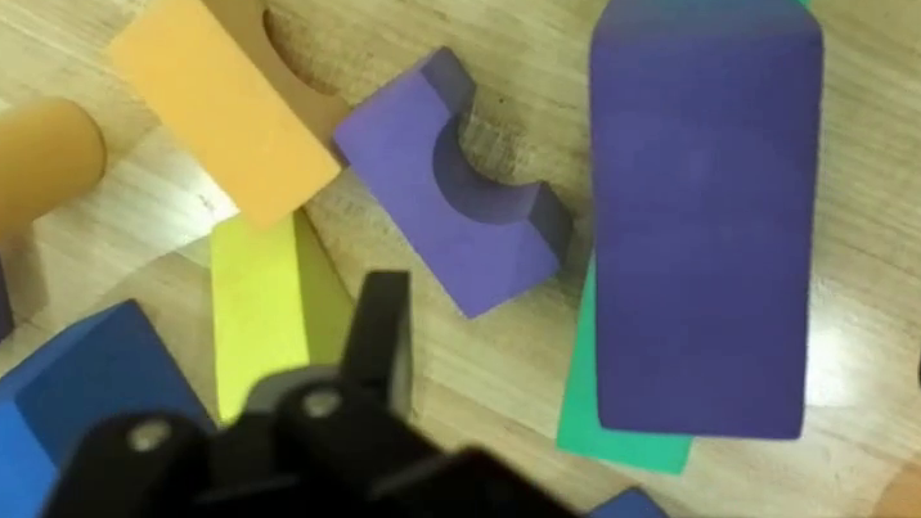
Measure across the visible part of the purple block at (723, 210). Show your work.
Actual size ≈ 3.5 cm
Endpoints: (597, 210), (813, 210)
Size in pixels = 813 - 597 = 216 px
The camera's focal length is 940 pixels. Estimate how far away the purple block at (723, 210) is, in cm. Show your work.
Depth = focal length · actual size / size in pixels = 940 · 3.5 / 216 = 15.2 cm
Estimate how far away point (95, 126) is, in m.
0.35
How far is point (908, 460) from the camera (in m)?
0.34
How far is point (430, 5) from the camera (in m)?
0.31
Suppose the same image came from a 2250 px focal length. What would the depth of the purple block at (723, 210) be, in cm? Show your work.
Depth = focal length · actual size / size in pixels = 2250 · 3.5 / 216 = 36.5 cm
